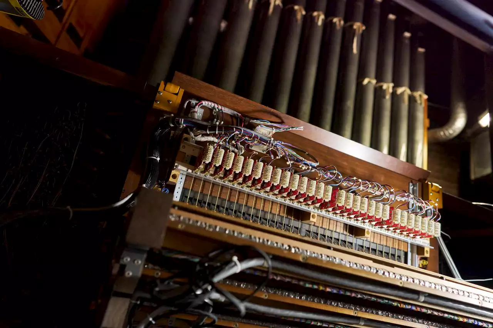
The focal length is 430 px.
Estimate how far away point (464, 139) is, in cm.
244.2
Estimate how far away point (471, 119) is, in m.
2.419
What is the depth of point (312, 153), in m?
1.719
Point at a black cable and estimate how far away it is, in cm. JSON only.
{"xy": [345, 282], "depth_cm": 119.7}
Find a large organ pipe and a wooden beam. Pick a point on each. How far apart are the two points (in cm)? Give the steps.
Large organ pipe: at (384, 86), depth ≈ 218.3 cm
Wooden beam: at (306, 135), depth ≈ 171.0 cm
Difference across the image ≈ 53.4 cm
Depth difference = 218.3 - 171.0 = 47.3 cm
Distance = sqrt(difference across the image^2 + depth difference^2) = sqrt(53.4^2 + 47.3^2) = 71.3 cm
